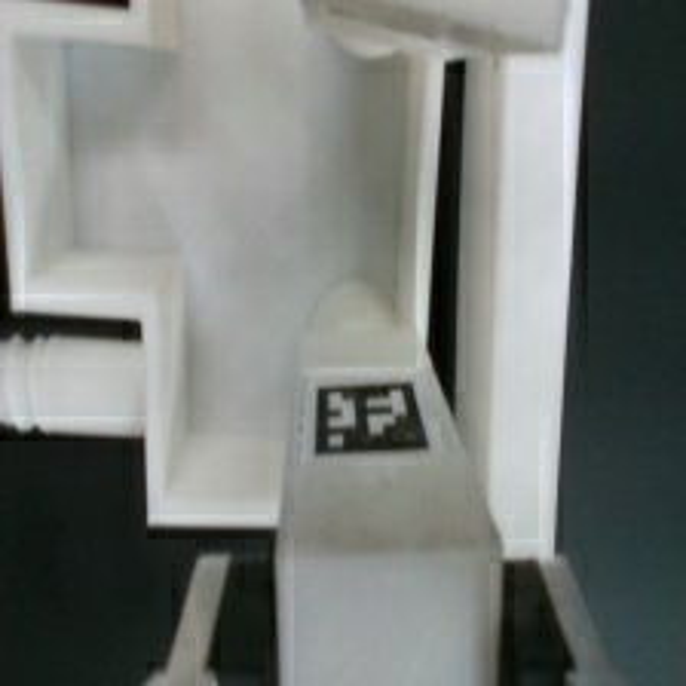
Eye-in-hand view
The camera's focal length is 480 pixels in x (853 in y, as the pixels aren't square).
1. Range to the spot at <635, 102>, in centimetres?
Around 15.7 centimetres.
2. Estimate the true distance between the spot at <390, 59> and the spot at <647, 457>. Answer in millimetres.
Looks like 125 millimetres.
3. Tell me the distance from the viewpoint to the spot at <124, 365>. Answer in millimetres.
Maybe 140 millimetres.
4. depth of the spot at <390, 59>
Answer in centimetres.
Somewhere near 14.6 centimetres.
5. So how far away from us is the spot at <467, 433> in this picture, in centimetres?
It's roughly 15.3 centimetres from the lens.
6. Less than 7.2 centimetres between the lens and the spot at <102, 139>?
No
